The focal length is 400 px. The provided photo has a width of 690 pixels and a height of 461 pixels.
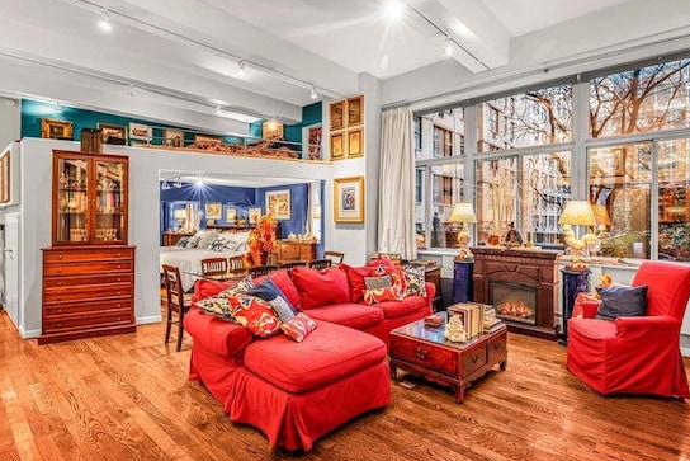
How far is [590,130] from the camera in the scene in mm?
4830

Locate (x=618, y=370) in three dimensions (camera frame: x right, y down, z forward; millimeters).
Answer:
(2137, 1089, 3063)

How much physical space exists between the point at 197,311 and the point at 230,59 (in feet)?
11.2

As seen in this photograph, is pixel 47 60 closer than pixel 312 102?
Yes

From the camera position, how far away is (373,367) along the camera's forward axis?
112 inches

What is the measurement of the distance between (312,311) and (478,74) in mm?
3958

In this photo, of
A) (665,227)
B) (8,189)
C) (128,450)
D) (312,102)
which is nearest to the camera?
(128,450)

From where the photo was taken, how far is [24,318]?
4686 mm

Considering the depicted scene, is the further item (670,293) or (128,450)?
(670,293)

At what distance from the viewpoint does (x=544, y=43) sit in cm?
481

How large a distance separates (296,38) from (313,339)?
4.04 m

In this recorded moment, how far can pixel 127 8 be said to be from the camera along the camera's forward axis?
3906 millimetres

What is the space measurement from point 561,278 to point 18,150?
22.6 ft

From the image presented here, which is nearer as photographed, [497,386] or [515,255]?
[497,386]

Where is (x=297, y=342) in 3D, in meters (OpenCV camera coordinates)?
(-0.33, 0.77, 2.77)

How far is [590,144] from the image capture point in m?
4.79

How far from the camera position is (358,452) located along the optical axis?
2.40 meters

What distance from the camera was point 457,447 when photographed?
8.01ft

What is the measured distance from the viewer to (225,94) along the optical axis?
7.30 m

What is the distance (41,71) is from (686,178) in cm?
888

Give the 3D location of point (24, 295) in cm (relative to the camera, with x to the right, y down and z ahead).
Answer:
(-371, 75, 469)

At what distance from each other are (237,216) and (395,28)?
749cm

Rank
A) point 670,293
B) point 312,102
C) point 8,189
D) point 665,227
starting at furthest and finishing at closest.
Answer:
point 312,102 → point 8,189 → point 665,227 → point 670,293
